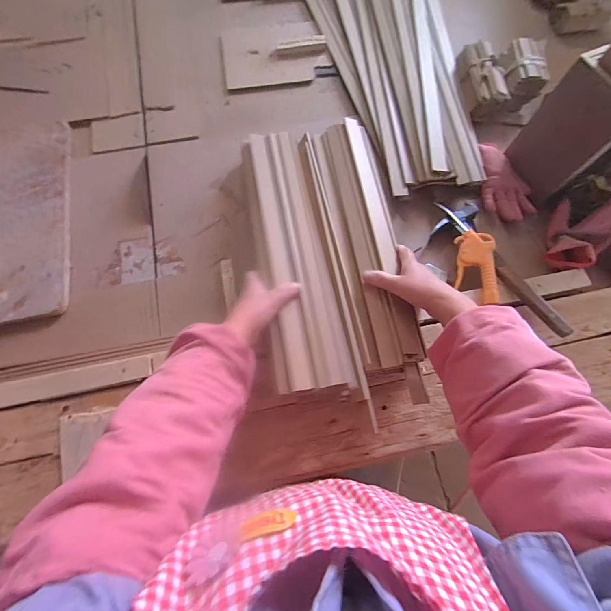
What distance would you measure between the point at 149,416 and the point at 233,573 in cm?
14.7

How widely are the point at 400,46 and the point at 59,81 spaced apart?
2.382 ft

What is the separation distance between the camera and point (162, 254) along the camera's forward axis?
0.574 metres

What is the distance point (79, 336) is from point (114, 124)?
0.435 m

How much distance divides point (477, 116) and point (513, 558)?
2.373ft

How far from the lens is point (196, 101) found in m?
0.680

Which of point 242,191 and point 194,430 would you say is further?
point 242,191

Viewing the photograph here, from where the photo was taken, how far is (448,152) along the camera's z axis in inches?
22.98

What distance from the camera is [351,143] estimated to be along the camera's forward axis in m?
0.585

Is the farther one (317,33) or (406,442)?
(317,33)

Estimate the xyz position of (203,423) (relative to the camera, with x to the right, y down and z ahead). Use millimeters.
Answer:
(-100, 115, 314)

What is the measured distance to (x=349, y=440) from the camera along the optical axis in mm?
459

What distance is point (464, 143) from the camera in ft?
1.956

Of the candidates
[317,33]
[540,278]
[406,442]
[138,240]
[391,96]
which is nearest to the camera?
[406,442]

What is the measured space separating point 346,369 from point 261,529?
240mm

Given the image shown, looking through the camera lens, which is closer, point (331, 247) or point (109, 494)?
point (109, 494)

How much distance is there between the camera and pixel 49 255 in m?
0.550

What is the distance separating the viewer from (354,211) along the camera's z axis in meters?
0.532

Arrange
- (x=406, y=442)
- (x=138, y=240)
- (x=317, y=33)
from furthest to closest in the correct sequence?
(x=317, y=33) → (x=138, y=240) → (x=406, y=442)

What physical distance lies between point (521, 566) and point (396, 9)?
0.971m

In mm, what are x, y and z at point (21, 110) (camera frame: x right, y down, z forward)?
(-578, -396, 650)

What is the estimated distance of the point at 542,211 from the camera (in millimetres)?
586

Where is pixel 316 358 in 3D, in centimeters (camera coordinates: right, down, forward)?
(1.5, 7.1, 43.0)
